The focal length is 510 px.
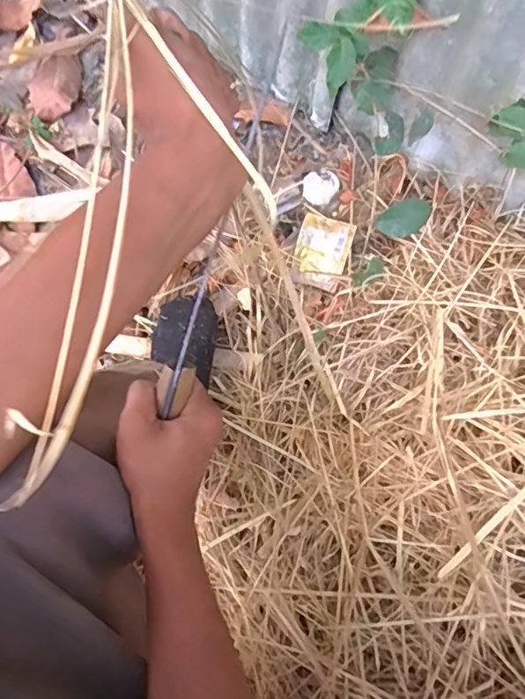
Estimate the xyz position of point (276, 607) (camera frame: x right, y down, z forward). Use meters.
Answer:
(0.015, 0.292, 0.579)

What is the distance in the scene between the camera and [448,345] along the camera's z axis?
0.69m

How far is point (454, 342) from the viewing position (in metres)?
0.69

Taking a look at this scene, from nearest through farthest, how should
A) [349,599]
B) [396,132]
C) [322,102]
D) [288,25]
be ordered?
[349,599] → [396,132] → [288,25] → [322,102]

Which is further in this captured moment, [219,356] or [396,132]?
[219,356]

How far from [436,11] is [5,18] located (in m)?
0.81

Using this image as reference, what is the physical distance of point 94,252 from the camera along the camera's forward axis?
0.24 metres

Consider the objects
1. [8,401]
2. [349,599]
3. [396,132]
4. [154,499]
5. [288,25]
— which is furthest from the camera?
[288,25]

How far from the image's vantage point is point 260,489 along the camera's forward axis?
26.26 inches

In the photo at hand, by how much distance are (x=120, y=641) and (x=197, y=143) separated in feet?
1.06

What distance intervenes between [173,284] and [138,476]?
454 millimetres

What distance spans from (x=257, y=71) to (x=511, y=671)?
91.5cm

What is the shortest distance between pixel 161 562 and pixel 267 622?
0.954 feet

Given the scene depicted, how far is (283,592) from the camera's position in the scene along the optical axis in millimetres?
586

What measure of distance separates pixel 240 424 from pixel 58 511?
0.39 metres

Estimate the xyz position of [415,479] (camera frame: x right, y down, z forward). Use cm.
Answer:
(18.5, 15.7, 61.9)

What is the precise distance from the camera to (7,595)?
1.007 ft

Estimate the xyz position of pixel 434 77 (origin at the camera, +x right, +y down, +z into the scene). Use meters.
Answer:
(0.237, -0.375, 0.704)

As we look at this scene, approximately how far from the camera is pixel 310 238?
788 mm

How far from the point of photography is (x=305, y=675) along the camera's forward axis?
0.54 meters

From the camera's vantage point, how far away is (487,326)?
68.6cm

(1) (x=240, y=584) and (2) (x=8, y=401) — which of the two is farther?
(1) (x=240, y=584)

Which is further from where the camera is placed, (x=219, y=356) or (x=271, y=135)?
(x=271, y=135)
